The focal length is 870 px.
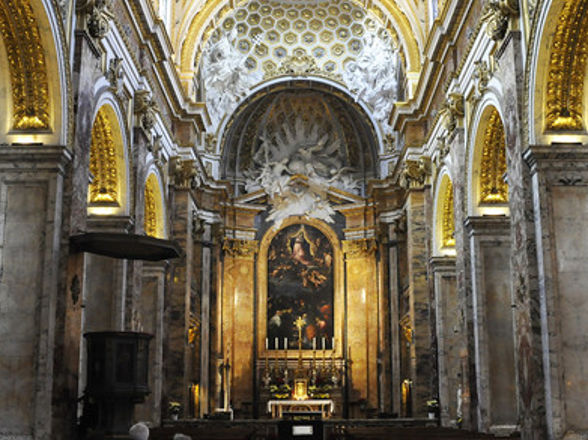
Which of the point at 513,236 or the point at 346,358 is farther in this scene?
the point at 346,358

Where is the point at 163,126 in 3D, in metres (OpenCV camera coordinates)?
(-3.33, -2.38, 22.21)

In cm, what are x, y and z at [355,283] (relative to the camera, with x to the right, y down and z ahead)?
(215, 220, 3041)

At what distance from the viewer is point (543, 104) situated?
12.6 m

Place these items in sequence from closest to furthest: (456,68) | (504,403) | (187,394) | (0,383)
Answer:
(0,383)
(504,403)
(456,68)
(187,394)

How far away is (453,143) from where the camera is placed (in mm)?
19047

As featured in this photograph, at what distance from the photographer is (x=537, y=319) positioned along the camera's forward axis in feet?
40.4

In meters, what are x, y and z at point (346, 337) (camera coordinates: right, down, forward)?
(1.81, 4.03, 30.04)

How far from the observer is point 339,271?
30.8m

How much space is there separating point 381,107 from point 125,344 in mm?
18431

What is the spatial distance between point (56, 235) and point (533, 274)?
6.85 m

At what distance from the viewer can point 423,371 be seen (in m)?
24.0

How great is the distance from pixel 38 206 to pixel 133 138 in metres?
5.71

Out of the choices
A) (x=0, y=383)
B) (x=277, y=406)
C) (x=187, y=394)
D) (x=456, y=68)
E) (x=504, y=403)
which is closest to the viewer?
(x=0, y=383)

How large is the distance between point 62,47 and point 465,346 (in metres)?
9.47

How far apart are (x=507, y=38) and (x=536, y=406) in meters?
5.71

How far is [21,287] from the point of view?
12.2m

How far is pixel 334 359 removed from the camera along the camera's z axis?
29792 mm

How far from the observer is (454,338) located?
2112cm

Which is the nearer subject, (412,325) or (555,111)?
(555,111)

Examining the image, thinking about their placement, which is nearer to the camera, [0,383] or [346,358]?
[0,383]

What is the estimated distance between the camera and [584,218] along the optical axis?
12.4 metres

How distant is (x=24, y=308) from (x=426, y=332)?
1380 cm
